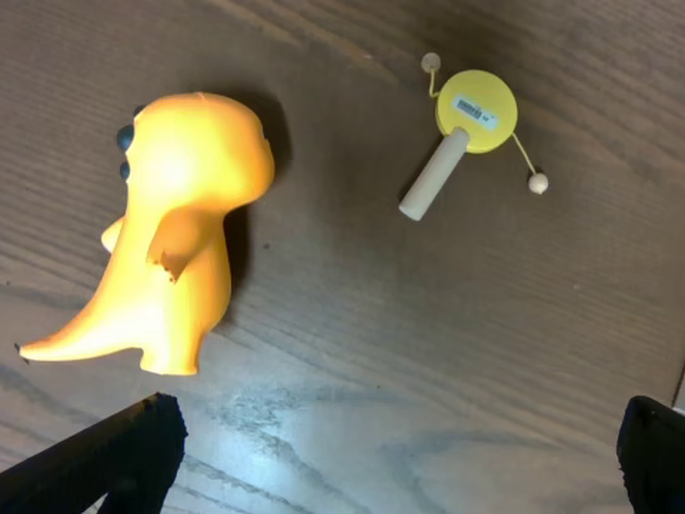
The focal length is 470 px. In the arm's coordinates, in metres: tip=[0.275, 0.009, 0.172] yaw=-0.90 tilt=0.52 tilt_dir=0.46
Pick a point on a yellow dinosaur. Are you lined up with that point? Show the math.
Yellow dinosaur: pixel (199, 166)
Where the gripper would land: (355, 330)
Error right in the image ≈ -0.076 m
Error up in the image ≈ 0.081 m
Image right, in the arm's axes = (cos(yaw), sin(yaw)) = (cos(-0.90), sin(-0.90)) = (0.622, -0.783)
Image up, in the arm's axes = (-sin(yaw), cos(yaw)) = (0.783, 0.622)
Move = error right × image right + error up × image up = -0.076 × (0.622, -0.783) + 0.081 × (0.783, 0.622) = (0.016, 0.110) m
Goal = tip + move = (0.275, 0.009) + (0.016, 0.110) = (0.291, 0.119) m
Length of the move = √(0.016² + 0.110²) = 0.111 m
Lined up (within 0.02 m)? 0.111 ≥ 0.02, so no
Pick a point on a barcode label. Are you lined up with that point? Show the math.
Barcode label: pixel (465, 106)
Where the gripper would land: (355, 330)
Error right in the image ≈ 0.063 m
Error up in the image ≈ 0.134 m
Image right, in the arm's axes = (cos(yaw), sin(yaw)) = (cos(-0.90), sin(-0.90)) = (0.622, -0.783)
Image up, in the arm's axes = (-sin(yaw), cos(yaw)) = (0.783, 0.622)
Move = error right × image right + error up × image up = 0.063 × (0.622, -0.783) + 0.134 × (0.783, 0.622) = (0.144, 0.034) m
Goal = tip + move = (0.275, 0.009) + (0.144, 0.034) = (0.419, 0.043) m
Length of the move = √(0.144² + 0.034²) = 0.148 m
Lined up (within 0.02 m)? 0.148 ≥ 0.02, so no
